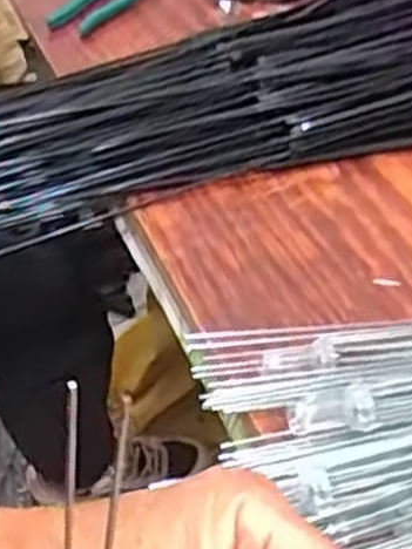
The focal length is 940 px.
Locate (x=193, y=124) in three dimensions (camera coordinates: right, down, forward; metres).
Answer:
(-0.009, -0.105, 0.691)

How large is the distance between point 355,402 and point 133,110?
31.1 centimetres

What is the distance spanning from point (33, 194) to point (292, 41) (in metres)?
0.249

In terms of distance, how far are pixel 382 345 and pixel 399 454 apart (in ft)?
0.255

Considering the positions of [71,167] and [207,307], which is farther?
[71,167]

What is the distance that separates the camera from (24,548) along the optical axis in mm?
243

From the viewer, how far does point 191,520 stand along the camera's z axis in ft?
0.802

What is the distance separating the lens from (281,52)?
73.7cm

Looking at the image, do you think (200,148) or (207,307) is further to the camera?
(200,148)

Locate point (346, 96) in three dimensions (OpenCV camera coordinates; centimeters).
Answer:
(10.4, -12.9, 71.5)

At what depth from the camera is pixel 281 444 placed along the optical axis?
0.471 m

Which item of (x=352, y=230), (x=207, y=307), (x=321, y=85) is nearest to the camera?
(x=207, y=307)

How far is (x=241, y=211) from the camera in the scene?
26.07 inches

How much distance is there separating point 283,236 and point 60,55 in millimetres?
336

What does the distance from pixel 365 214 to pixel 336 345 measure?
0.523 ft

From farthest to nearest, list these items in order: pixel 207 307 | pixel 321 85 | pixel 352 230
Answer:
pixel 321 85, pixel 352 230, pixel 207 307

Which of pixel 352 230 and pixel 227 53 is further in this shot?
pixel 227 53

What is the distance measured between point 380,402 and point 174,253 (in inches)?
7.52

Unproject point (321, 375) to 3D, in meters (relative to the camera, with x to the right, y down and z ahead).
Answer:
(0.062, 0.055, 0.503)

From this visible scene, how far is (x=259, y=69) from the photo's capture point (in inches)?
27.94

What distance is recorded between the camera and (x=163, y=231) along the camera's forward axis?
62.9 centimetres

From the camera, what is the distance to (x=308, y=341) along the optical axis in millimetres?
534

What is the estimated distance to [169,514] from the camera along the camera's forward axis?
0.810ft
